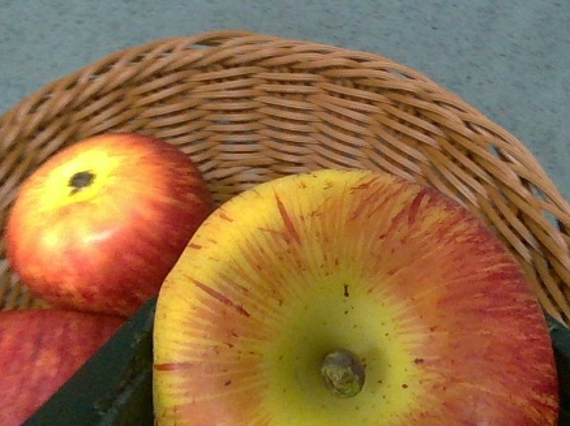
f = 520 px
From where this photo was taken, how far away is point x=93, y=330? Measure in m.
Answer:
0.146 m
From where this photo was taken, how far away is point x=111, y=34? Measure in m.
Answer:
0.308 m
From where this photo was taken, how far away is the red apple @ x=354, y=358? Measure in m.
Answer:
0.075 m
From where this photo was taken, how far away is point x=165, y=120? Measure in m.
Answer:
0.220 m
From where this photo was taken, how far away is point x=453, y=308? Measure in m.
Answer:
0.075 m
From where this photo was taken, how far away is point x=322, y=56? Measure in m.
Answer:
0.207 m
Tell me how far into the scene point x=135, y=146 sits, measured from the camera. Measure in m.
Answer:
0.172 m
If I'm looking through this camera, how far away is point x=506, y=110? Measure in m.
Answer:
0.283 m
